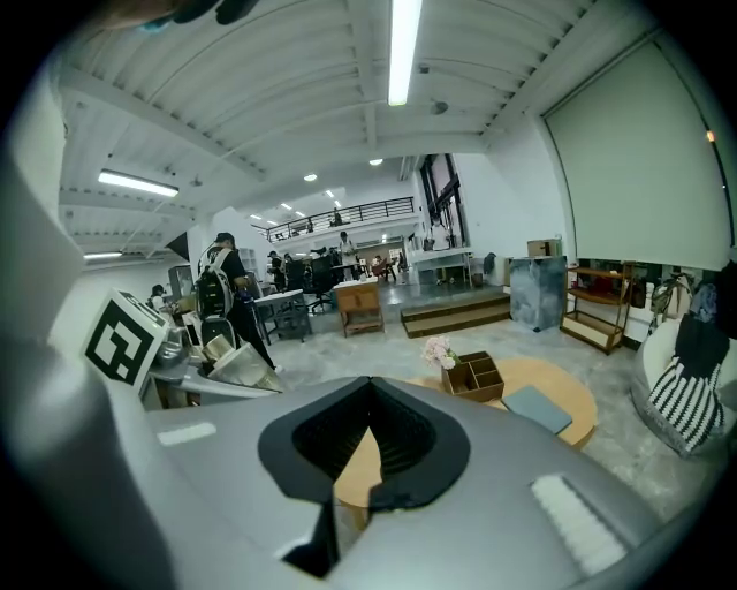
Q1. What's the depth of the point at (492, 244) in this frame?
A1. Its depth is about 2.643 m.

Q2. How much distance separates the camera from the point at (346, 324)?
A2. 2.539 m, roughly.

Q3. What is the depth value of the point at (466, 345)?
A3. 1.610 m.

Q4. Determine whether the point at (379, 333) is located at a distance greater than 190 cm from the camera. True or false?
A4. True

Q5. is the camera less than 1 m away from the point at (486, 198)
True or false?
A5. False

